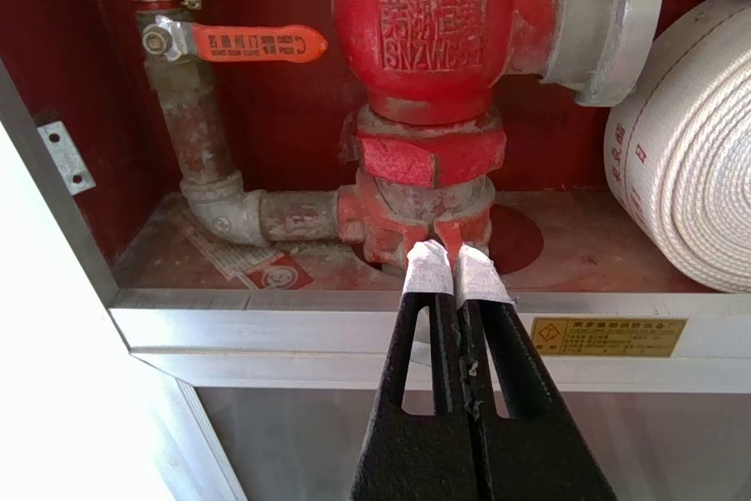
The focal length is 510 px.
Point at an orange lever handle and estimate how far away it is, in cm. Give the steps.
Position in the image: (294, 43)
Opposite edges: (195, 43), (328, 44)
Apparent size = √((328 - 195)² + (44 - 43)²) = 133 px
True size ≈ 7.1 cm
Distance from the camera = focal length × true size / apparent size = 510 × 7.1 / 133 = 27.2 cm
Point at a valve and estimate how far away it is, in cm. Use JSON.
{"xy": [173, 39], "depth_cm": 27.2}
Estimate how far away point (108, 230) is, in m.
0.357
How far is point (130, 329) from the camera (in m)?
0.332
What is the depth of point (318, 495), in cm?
46.8
